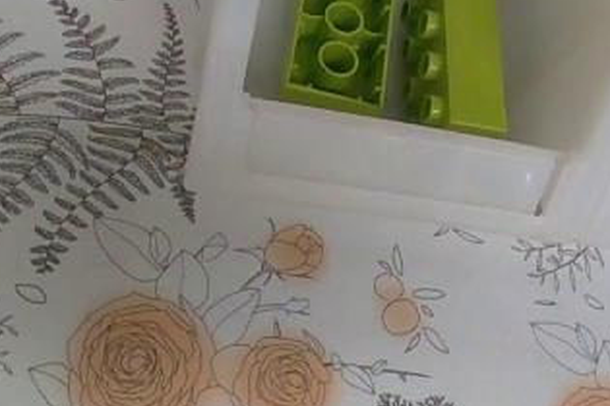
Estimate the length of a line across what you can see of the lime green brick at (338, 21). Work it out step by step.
Actual size ≈ 3.2 cm
Edge pixels: (298, 14), (391, 31)
Size in the image = √((391 − 298)² + (31 − 14)²) = 95 px
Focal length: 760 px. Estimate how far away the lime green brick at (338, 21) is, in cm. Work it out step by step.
Depth = focal length × actual size ÷ size in the image = 760 × 3.2 ÷ 95 = 25.6 cm
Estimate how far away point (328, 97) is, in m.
0.23
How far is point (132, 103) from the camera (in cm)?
24.1
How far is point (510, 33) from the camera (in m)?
0.28
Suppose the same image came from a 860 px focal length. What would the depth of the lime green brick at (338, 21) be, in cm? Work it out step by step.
Depth = focal length × actual size ÷ size in the image = 860 × 3.2 ÷ 95 = 29.0 cm
